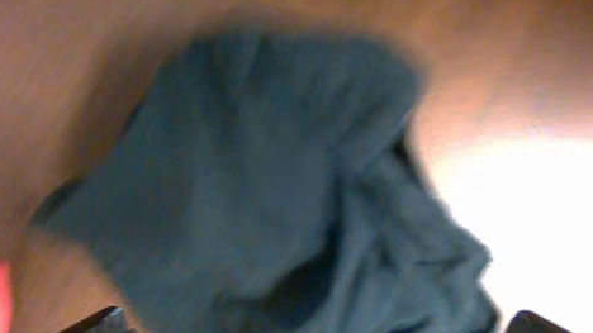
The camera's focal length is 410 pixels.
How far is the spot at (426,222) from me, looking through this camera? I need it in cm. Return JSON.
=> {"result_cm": 26.8}
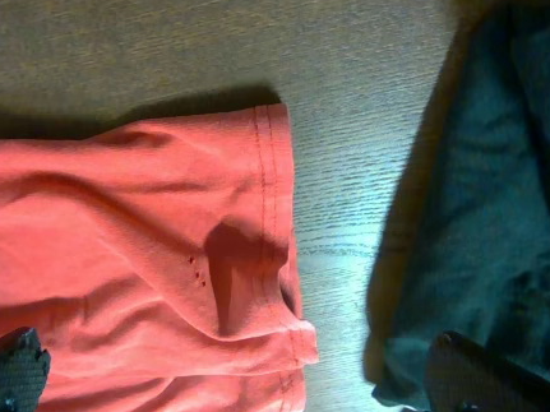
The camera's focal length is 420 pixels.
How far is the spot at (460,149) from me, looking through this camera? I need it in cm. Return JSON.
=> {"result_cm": 20.1}
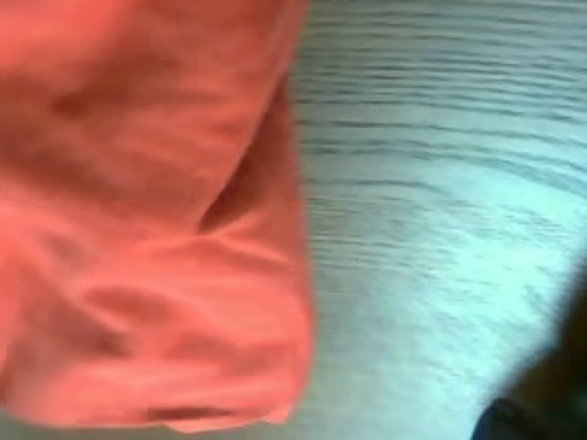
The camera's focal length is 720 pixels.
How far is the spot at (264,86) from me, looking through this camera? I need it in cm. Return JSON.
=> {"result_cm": 16.9}
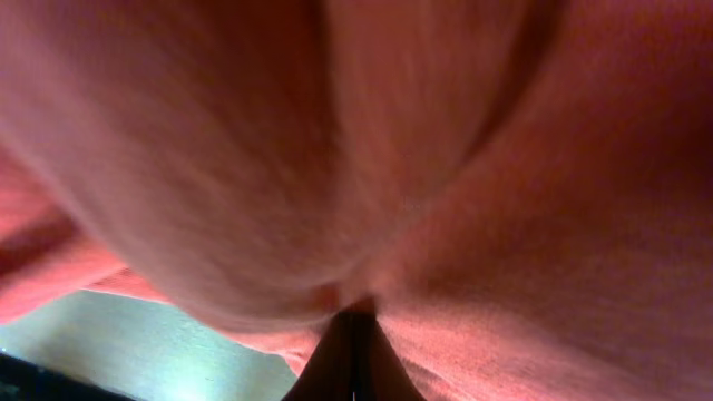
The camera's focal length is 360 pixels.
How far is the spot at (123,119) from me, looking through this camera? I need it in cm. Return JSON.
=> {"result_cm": 7.8}
